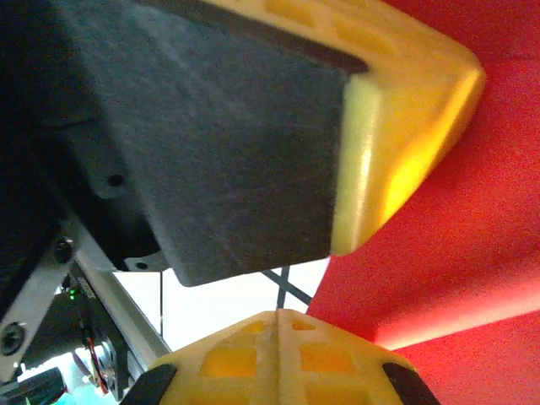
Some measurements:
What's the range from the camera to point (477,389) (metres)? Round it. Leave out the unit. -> 0.08
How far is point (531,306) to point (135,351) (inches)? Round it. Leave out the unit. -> 11
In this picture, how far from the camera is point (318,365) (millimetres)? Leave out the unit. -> 71
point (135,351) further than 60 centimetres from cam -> No
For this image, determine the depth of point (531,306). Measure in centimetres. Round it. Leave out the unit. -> 7
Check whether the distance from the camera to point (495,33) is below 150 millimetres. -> Yes
